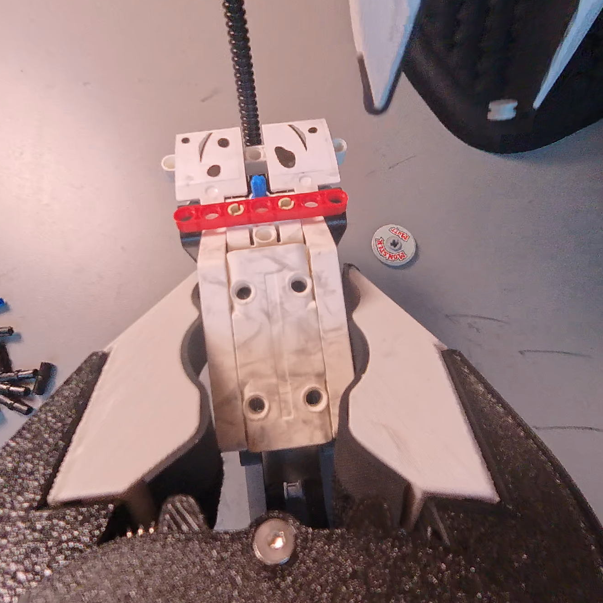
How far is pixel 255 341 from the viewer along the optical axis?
0.333 ft

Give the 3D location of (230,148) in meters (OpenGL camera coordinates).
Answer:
(-0.026, 0.055, -0.131)

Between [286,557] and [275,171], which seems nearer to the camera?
[286,557]

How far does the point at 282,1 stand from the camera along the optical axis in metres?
0.24

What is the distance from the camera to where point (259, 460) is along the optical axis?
115mm

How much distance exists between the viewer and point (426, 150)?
0.730 feet

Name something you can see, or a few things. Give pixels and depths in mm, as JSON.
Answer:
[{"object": "grey tabletop", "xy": [37, 62], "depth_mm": 220}, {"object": "marbled white brick model", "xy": [276, 351], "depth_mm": 101}]

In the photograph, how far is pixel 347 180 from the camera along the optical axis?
21.4 cm

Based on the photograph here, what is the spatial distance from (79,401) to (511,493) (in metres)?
0.09

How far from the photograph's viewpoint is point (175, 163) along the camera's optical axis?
0.14 m

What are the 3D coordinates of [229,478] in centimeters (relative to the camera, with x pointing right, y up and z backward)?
(-3.4, -8.3, -16.9)

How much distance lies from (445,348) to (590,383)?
0.484ft

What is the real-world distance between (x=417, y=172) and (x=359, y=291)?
0.430 ft

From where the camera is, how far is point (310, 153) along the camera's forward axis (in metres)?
0.13

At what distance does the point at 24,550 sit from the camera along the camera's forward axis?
0.05m

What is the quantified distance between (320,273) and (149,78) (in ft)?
0.66

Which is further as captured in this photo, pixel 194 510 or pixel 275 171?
pixel 275 171
